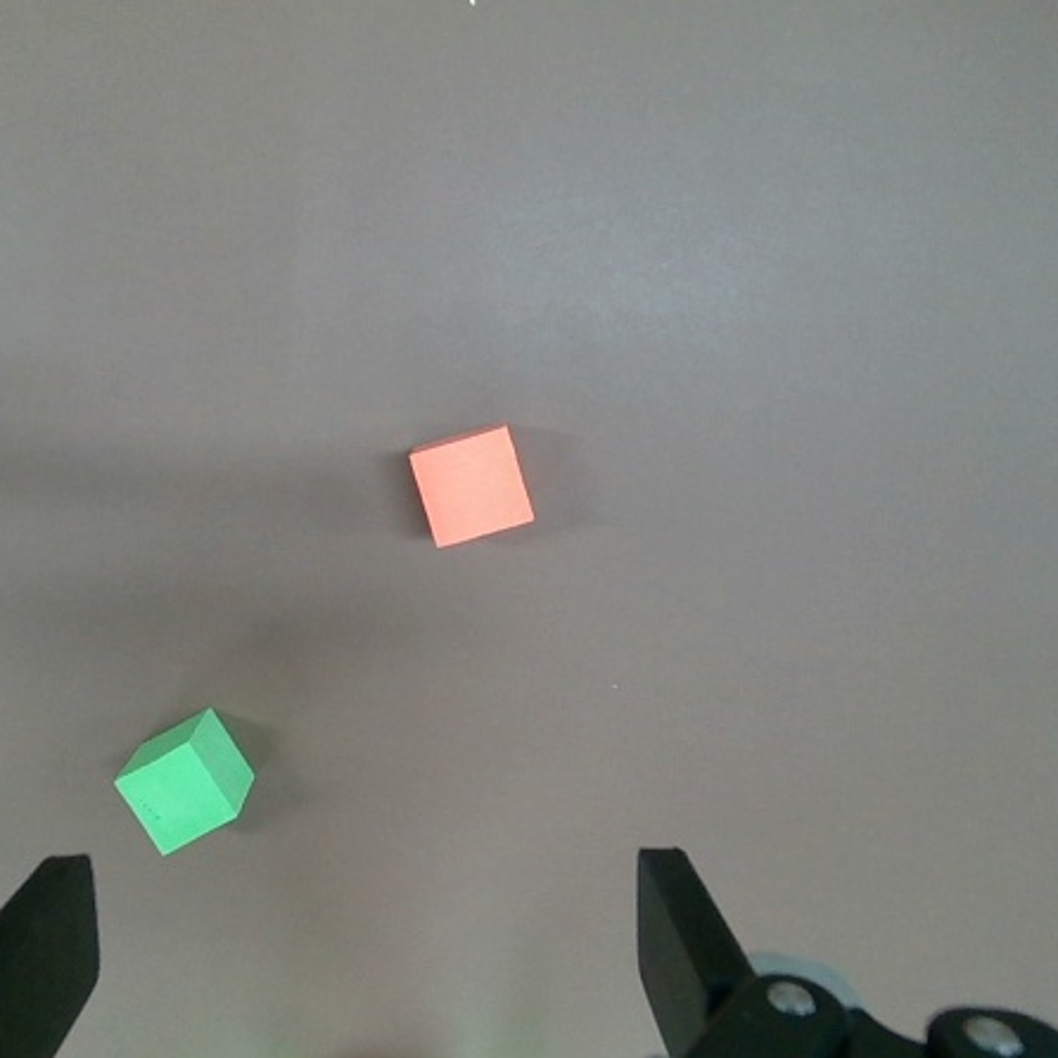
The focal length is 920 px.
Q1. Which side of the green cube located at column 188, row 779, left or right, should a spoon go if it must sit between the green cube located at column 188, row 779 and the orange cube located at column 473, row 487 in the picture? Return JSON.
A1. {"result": "right"}

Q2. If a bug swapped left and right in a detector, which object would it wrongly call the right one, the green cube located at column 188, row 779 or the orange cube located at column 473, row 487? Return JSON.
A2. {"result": "the green cube"}

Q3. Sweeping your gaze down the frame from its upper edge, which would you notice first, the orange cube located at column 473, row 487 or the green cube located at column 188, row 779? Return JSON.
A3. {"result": "the orange cube"}

